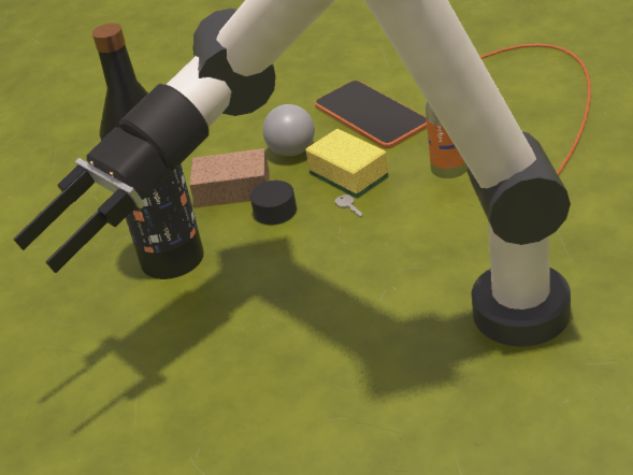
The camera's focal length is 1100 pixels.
Q: At what distance from the camera does the key at pixel (346, 203) appear?
A: about 131 centimetres
Q: What's the z-distance of the box at pixel (227, 176) from the camera?
A: about 134 centimetres
Q: I'd like to know the distance between the box at pixel (227, 176) and pixel (297, 228).
A: about 11 centimetres
Q: In three-dimensional space, how far apart are pixel (147, 239) and the sponge at pixel (347, 162)?
A: about 26 centimetres
Q: How far off is pixel (160, 186) from whoever took this picture?
A: about 118 centimetres
